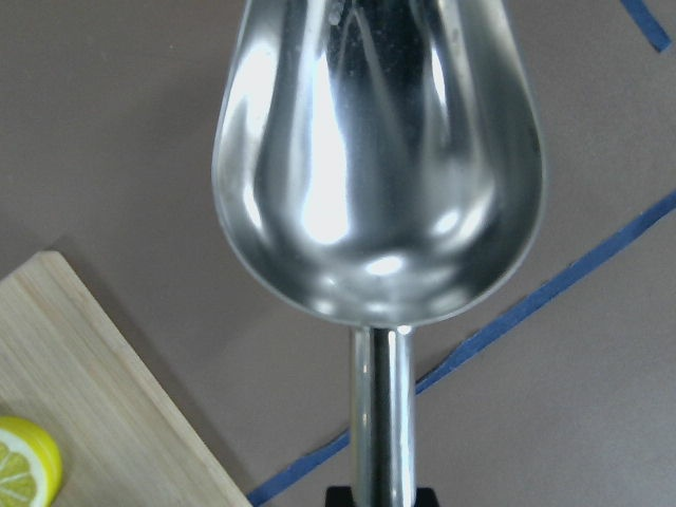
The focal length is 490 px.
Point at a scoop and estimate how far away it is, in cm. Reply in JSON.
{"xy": [378, 166], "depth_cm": 12.6}
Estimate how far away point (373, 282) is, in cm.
12.3
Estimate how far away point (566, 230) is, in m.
0.276
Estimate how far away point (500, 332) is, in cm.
27.7
